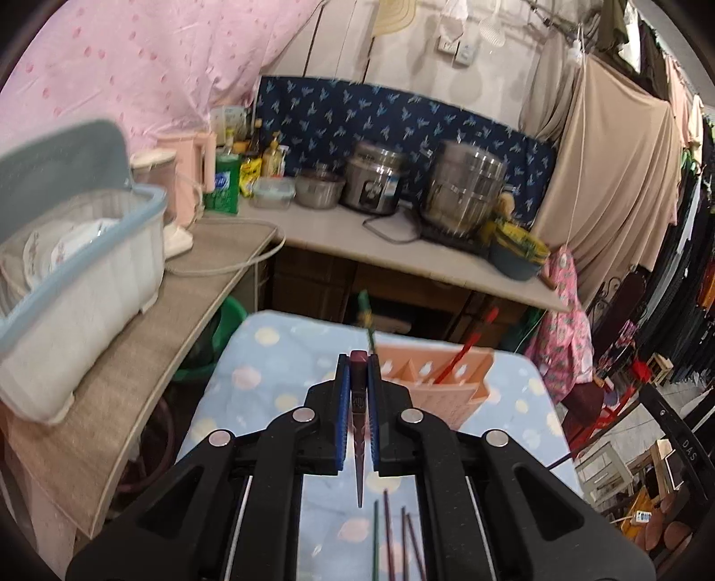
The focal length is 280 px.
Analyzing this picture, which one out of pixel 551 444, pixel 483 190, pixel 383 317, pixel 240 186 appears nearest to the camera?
pixel 551 444

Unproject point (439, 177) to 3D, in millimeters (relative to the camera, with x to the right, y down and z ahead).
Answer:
(281, -390, 874)

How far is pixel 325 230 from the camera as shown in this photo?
832mm

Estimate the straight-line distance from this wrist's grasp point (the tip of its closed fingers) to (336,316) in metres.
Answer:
0.91

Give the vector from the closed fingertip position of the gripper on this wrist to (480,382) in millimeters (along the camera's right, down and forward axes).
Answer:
(183, 105, 237)

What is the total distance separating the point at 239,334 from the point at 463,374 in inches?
15.72

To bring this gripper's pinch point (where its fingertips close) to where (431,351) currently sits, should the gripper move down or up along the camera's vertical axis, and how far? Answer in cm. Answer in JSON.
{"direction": "down", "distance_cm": 4.8}

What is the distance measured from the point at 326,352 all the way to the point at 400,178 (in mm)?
752

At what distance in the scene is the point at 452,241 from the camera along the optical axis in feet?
3.08

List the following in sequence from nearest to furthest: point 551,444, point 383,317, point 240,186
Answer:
point 551,444 < point 240,186 < point 383,317

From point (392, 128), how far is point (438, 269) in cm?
69.6

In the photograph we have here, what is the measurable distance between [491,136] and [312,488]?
138.1 cm

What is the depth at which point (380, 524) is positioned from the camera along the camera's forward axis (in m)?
0.26

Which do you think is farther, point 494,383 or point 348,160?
point 348,160

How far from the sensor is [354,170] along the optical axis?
0.94 meters

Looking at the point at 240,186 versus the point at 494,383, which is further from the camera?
the point at 240,186

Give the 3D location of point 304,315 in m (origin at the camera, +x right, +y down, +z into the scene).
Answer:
(-0.209, 0.098, 1.040)

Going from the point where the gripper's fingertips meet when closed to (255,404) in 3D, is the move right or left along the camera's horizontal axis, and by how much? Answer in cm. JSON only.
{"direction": "left", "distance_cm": 15.5}

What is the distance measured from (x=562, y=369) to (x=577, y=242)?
651 mm

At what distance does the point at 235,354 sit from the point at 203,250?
27.0 centimetres

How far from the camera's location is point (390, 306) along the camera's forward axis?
52.35 inches

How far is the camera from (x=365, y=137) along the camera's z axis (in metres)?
1.09

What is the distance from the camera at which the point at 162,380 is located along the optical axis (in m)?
0.29

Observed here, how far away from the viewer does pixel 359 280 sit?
36.06 inches

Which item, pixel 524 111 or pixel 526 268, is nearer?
pixel 526 268

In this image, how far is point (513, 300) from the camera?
0.93m

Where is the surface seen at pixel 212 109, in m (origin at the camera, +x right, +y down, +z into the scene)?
(-0.578, -0.712, 0.801)
